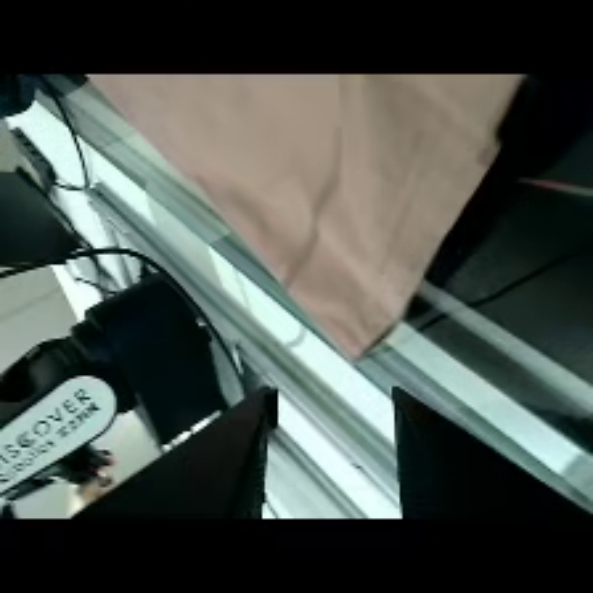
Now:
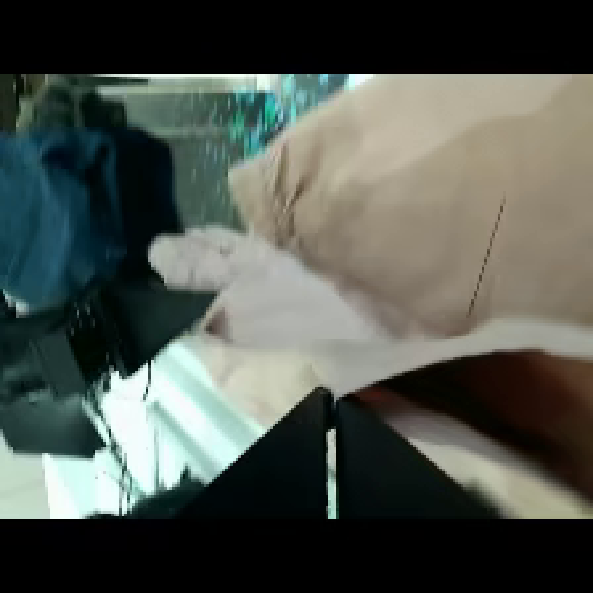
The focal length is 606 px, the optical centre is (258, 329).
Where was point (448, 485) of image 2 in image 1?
on the gripper
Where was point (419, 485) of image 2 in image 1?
on the gripper
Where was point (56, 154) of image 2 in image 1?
out of view
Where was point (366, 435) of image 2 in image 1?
on the gripper
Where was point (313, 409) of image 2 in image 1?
on the gripper
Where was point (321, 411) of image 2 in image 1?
on the gripper
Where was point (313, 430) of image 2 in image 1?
on the gripper
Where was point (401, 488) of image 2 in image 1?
on the gripper
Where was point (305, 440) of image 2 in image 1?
on the gripper
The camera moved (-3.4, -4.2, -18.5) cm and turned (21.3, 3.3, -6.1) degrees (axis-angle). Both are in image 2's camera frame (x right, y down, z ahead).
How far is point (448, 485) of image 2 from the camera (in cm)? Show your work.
Match in image 1: it moves with the camera, so can't triangulate
Estimated depth ≈ 10.9 cm
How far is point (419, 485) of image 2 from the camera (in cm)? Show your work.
Match in image 1: it moves with the camera, so can't triangulate
Estimated depth ≈ 10.8 cm
